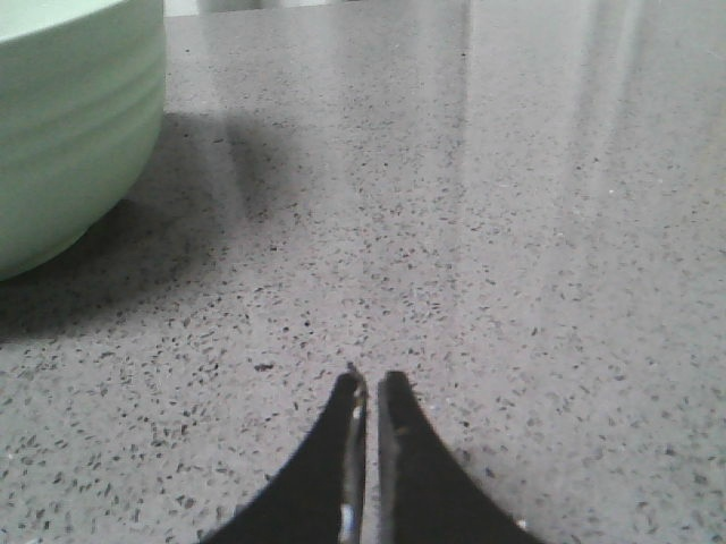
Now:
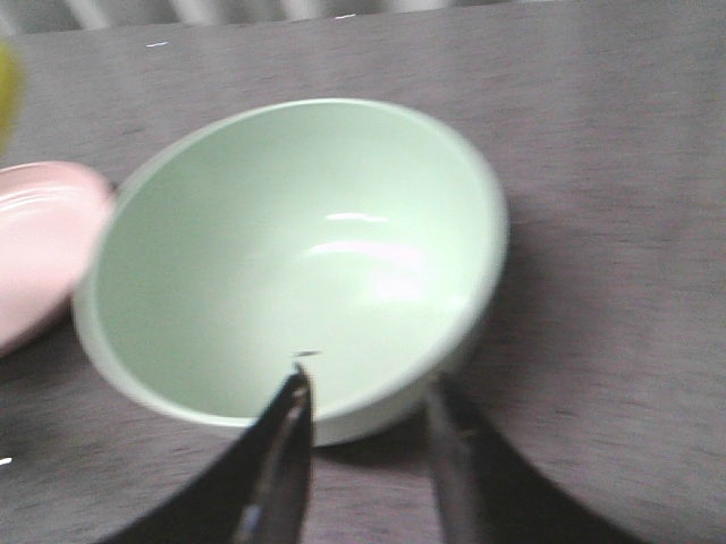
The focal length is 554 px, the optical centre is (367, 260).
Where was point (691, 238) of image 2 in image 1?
[404, 120]
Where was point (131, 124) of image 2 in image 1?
out of view
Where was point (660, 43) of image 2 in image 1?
[379, 24]
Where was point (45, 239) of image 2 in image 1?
out of view
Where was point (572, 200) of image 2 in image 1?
[297, 109]
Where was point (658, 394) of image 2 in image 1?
[373, 217]
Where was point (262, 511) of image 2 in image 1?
on the gripper
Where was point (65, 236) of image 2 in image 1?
out of view
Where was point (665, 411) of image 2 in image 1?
[379, 228]
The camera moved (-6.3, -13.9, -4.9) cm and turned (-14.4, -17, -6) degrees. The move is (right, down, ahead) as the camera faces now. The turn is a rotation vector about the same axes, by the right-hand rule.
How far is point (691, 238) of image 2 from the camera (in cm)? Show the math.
Match in image 1: (404, 120)
Lens distortion: small
With the camera's turn undone = (404, 120) rotated by (14.4, 17, 6) degrees = (618, -45)
Parallax in y = -45 - 238 = -283 px
Pixels from centre = -45 - 260 = -305 px
Depth = (focal length * move down - pixels from centre * move ahead) / parallax = (554 * (-13.9) - (-305) * (-4.9)) / (-283) = (-7700.6 - 1494.5) / (-283) = -9195.1 / (-283) = 32.5 cm
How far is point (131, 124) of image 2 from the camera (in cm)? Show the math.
Match in image 1: out of view, so can't triangulate
Depth ~ 52.4 cm
